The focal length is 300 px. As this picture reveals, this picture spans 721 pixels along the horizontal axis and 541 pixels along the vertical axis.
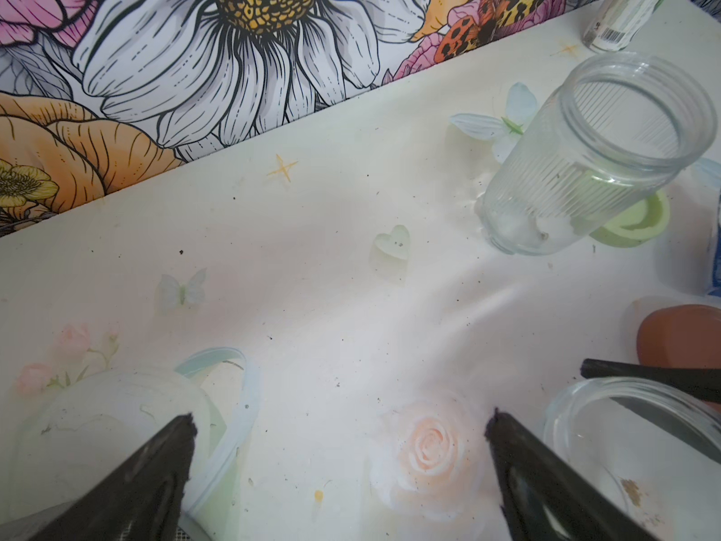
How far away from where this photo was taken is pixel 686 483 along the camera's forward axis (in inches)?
9.22

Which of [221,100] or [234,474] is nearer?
[234,474]

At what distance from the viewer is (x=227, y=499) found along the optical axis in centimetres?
21.5

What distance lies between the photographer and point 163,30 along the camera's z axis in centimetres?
21.5

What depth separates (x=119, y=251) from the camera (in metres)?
0.271

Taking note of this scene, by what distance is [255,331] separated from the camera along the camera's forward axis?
0.256 m

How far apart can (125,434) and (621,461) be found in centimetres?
37.0

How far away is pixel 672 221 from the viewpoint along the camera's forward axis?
1.006 ft

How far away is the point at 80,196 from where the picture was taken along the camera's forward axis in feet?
0.939

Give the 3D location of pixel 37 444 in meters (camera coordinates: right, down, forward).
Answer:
(-0.244, 0.123, 0.219)

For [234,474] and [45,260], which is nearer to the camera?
[234,474]

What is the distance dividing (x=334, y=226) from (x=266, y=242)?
0.066m

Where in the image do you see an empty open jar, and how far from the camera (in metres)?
(597, 155), 0.168 metres

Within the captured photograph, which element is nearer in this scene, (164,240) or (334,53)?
(164,240)

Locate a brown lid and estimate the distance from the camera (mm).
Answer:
(703, 341), 250 mm

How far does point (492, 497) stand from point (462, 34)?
17.49 inches

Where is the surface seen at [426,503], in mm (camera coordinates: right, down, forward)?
(45, 154, 221)

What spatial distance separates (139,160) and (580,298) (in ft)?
1.417

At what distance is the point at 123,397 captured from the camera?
0.765 ft
